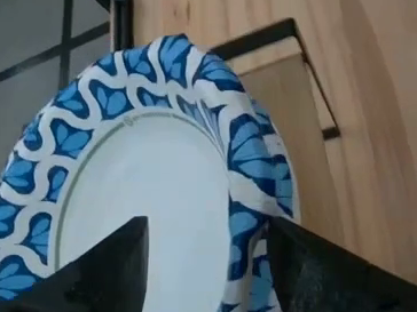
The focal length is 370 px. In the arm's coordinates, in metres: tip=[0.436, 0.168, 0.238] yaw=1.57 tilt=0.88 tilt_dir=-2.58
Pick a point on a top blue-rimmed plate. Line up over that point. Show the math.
Top blue-rimmed plate: pixel (144, 179)
Where the gripper would land: (251, 248)
Gap right in the picture ~ -0.076 m
Gap up in the picture ~ 0.050 m
Picture right, in the arm's axes = (cos(yaw), sin(yaw)) = (cos(1.57), sin(1.57)) = (0.001, 1.000)
Picture up, in the arm's axes = (-sin(yaw), cos(yaw)) = (-1.000, 0.001)
Move = gap right * picture right + gap up * picture up = -0.076 * (0.001, 1.000) + 0.050 * (-1.000, 0.001) = (-0.050, -0.076) m
Goal = tip + move = (0.436, 0.168) + (-0.050, -0.076) = (0.386, 0.092) m
Distance to move = sqrt((-0.050)**2 + (-0.076)**2) = 0.091 m
Lined up before moving (within 0.02 m)? 0.091 >= 0.02, so no
